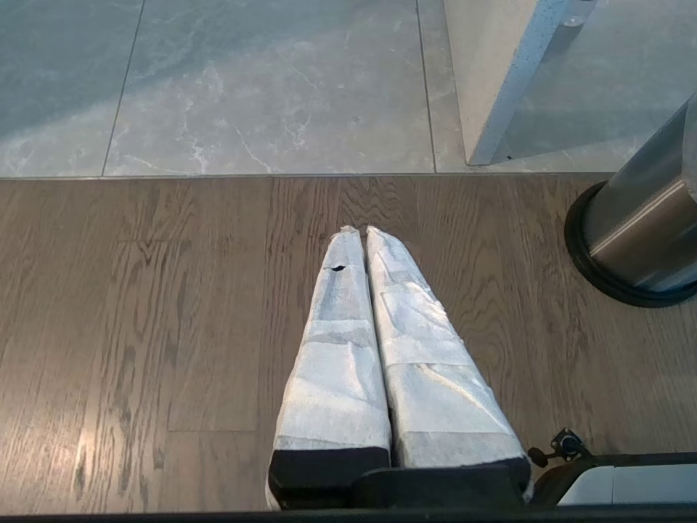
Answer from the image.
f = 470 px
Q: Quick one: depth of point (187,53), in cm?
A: 97.4 centimetres
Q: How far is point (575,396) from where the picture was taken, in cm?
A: 71.2 centimetres
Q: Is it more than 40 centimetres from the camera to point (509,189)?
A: yes
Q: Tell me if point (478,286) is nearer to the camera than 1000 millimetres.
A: yes
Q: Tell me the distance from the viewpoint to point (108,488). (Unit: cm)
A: 63.6 centimetres
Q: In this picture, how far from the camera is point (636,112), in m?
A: 0.936 metres
